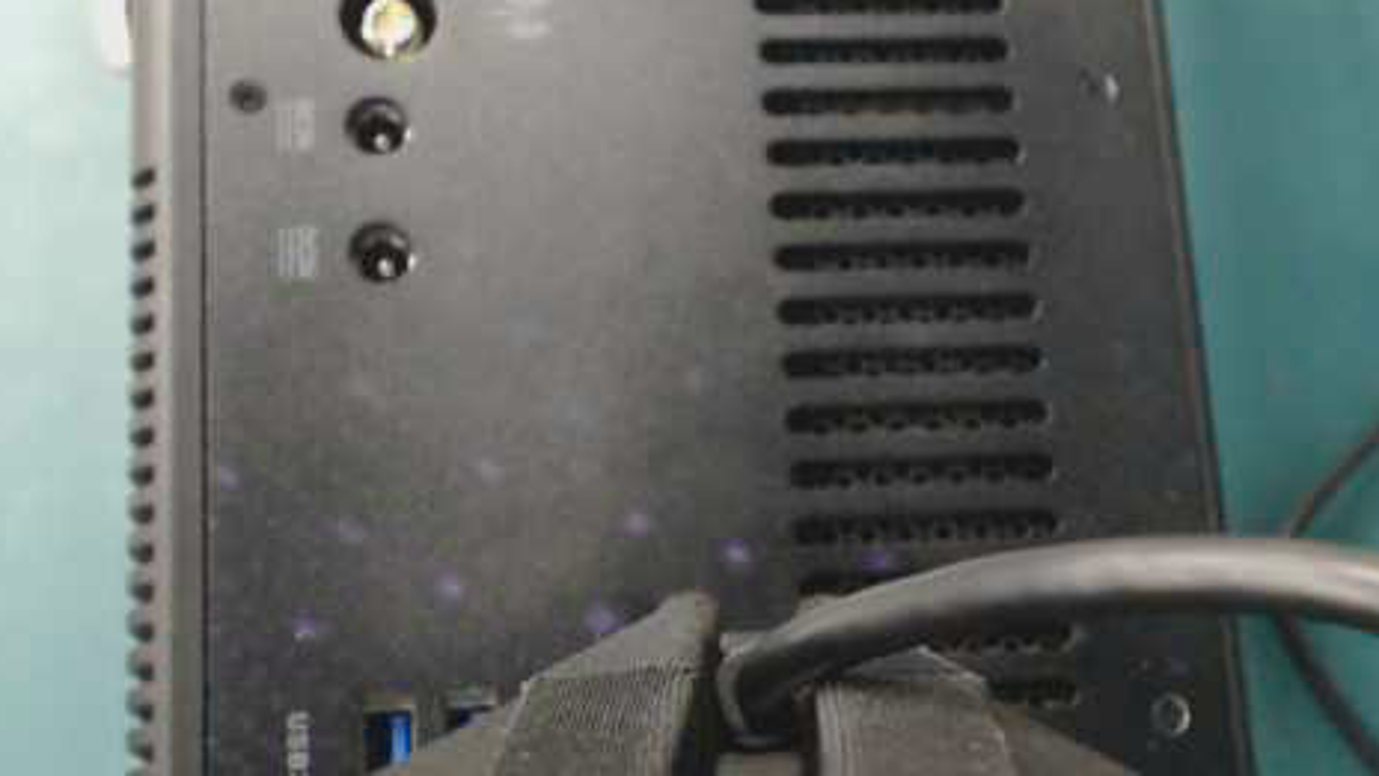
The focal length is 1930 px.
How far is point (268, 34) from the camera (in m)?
0.217
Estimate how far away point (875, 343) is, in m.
0.219
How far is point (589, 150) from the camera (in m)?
0.219
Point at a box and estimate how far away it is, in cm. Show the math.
Location: (670, 319)
Edge pixels: (135, 368), (1202, 368)
Size in pixels = 1202 - 135 = 1067 px
True size ≈ 12.0 cm
Depth = focal length × true size / size in pixels = 1930 × 12.0 / 1067 = 21.7 cm
